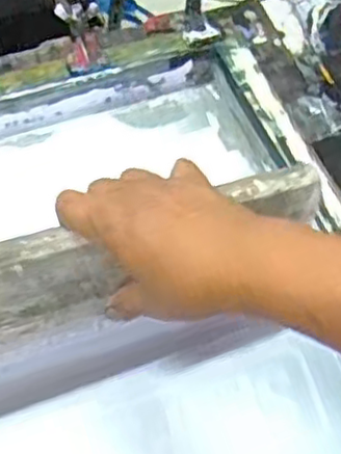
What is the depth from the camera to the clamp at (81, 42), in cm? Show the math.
Edges: (75, 3), (92, 72)
Actual size across the view: about 6.3 cm
Size in the image = sqrt((92 - 75)^2 + (72 - 3)^2) = 71 px
Focal length: about 700 px
Distance from the camera = focal length * actual size / size in the image = 700 * 6.3 / 71 = 62.1 cm
